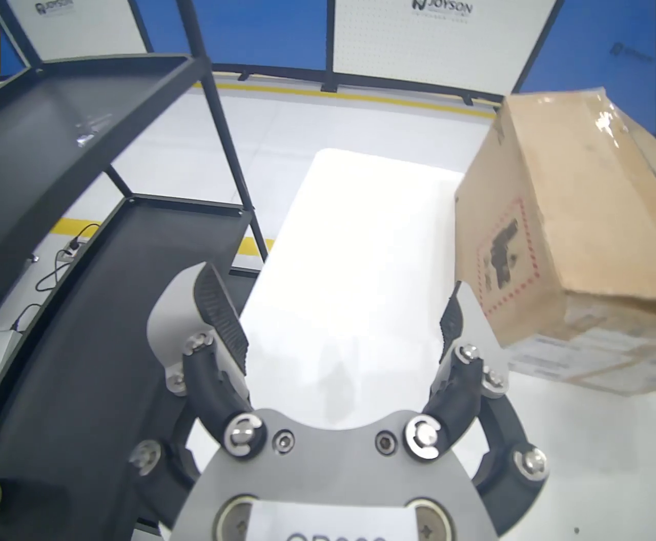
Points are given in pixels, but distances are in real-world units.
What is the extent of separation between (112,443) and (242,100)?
216.1 cm

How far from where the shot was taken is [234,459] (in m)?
0.054

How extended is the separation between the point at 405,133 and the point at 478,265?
1.719m

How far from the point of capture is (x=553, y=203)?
0.191 m

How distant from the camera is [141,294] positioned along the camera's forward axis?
21.11 inches

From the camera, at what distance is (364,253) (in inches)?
14.15

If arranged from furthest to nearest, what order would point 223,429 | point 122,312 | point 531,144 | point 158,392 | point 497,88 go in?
point 497,88 > point 122,312 > point 158,392 > point 531,144 > point 223,429

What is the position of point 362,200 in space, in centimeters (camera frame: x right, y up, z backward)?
(4.9, 11.9, -41.7)

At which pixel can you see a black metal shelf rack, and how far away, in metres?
(103, 128), 0.253 metres

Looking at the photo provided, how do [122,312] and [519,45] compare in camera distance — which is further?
[519,45]

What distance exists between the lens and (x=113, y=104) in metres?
0.288

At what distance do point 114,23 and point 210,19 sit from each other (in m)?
0.710

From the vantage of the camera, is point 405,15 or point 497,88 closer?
point 405,15

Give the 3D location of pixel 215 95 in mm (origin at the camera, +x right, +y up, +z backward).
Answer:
(-214, 317, -425)

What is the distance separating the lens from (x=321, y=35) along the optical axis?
1.657m

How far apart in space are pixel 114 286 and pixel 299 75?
2103 millimetres

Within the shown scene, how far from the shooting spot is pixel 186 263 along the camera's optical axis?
1.909ft

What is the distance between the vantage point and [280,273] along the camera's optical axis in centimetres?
33.5
